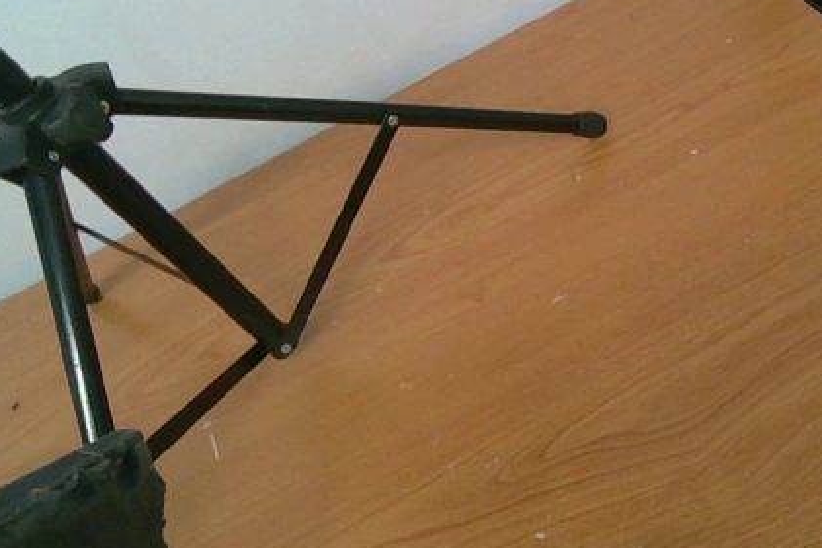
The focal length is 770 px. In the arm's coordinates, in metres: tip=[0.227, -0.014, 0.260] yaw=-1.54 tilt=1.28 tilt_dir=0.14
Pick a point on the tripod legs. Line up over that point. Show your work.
Tripod legs: pixel (192, 258)
Where the gripper would land: below the picture
Offset right in the picture ~ -0.245 m
Offset up in the picture ~ 0.226 m
Picture right, in the arm's axes = (cos(yaw), sin(yaw)) = (cos(-1.54), sin(-1.54)) = (0.031, -1.000)
Picture up, in the arm's axes = (-sin(yaw), cos(yaw)) = (1.000, 0.031)
Move = offset right * picture right + offset up * picture up = -0.245 * (0.031, -1.000) + 0.226 * (1.000, 0.031) = (0.218, 0.252) m
Goal = tip + move = (0.227, -0.014) + (0.218, 0.252) = (0.445, 0.238) m
Length of the move = sqrt(0.218**2 + 0.252**2) = 0.333 m
Lined up before the move (within 0.02 m)? 0.333 >= 0.02, so no
